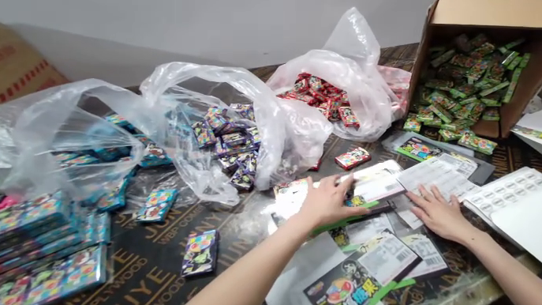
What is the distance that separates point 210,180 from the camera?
0.621 metres

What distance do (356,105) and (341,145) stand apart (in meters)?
0.150

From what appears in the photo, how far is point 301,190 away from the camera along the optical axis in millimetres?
556

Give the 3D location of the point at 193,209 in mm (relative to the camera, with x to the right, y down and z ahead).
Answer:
(-149, 153, 598)

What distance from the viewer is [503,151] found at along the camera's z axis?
0.522 meters

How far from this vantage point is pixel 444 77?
67.7cm

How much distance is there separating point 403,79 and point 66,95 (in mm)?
775

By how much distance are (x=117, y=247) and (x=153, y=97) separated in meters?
0.382

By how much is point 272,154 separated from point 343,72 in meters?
0.316

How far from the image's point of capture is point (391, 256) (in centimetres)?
41.6

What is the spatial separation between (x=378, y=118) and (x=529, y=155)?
16.52 inches

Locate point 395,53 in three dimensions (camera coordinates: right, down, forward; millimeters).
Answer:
(611, -660, 1073)

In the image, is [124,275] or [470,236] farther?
[124,275]

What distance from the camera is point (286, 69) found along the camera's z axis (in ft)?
2.356

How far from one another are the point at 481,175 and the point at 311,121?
0.429 meters

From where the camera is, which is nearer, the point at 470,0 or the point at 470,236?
the point at 470,236

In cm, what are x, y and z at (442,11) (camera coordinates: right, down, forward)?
(35.5, -39.7, 41.4)

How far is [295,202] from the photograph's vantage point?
0.541m

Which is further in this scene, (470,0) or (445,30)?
(445,30)

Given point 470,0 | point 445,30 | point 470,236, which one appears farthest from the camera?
point 445,30

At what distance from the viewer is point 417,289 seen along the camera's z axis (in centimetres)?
38.0

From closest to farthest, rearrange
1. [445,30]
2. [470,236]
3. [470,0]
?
1. [470,236]
2. [470,0]
3. [445,30]

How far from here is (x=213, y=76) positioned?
574 mm
